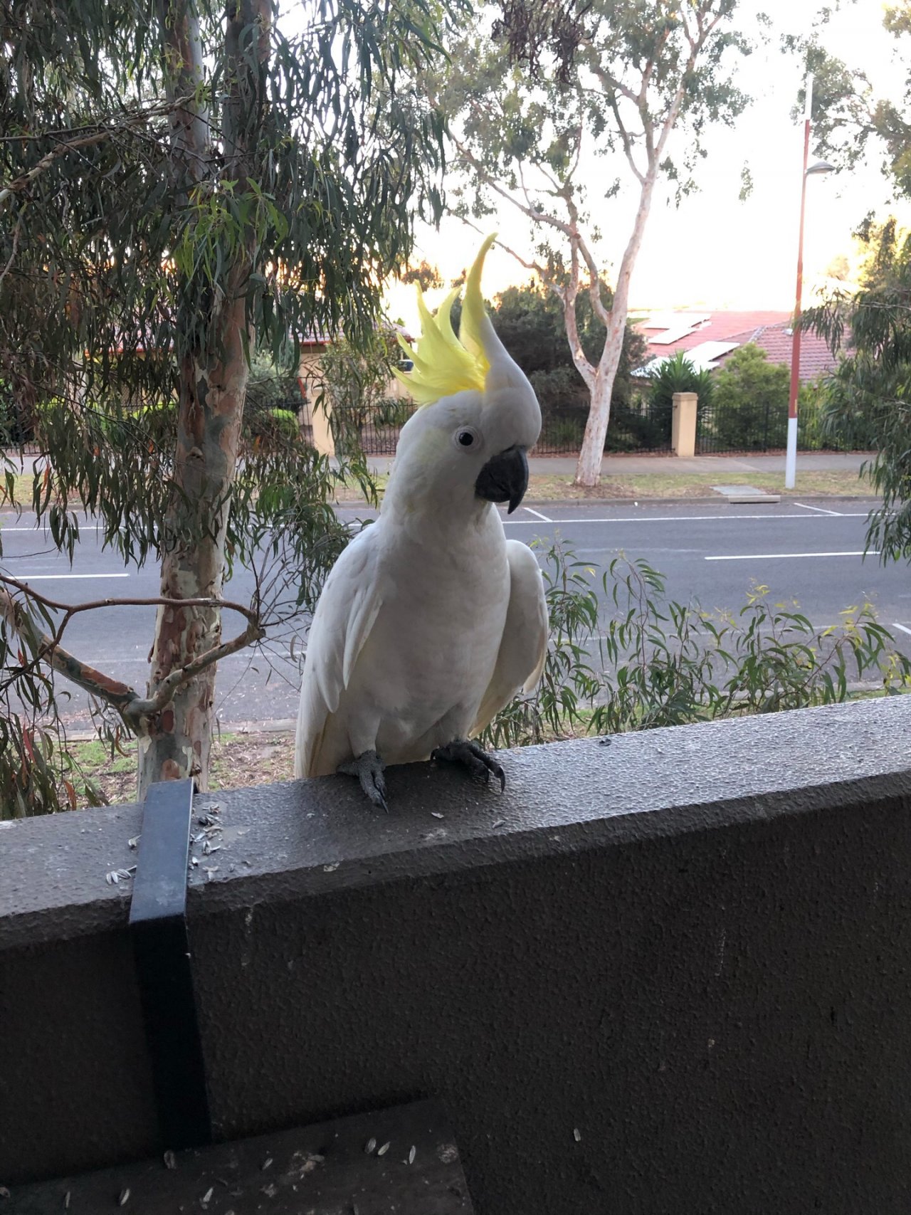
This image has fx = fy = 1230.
I want to know how far the white cockatoo at column 431, row 571 is from the camera. (in mm) No need to be exact. Answer in JSON. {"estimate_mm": 922}
Let me know the depth of the black metal strip. (in mm) No need to be exact. Answer in JSON. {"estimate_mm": 717}
What is the distance between the camera and the surface at column 344, row 982 in mm? No need to be exact. Answer in JSON. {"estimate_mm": 756}
Is the surface at column 289, row 139 at a shallower depth than the surface at column 844, row 1018? Answer in JSON. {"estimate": false}
depth from camera for the surface at column 354, row 937
(in mm) No need to be exact. Answer in JSON. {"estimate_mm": 751}
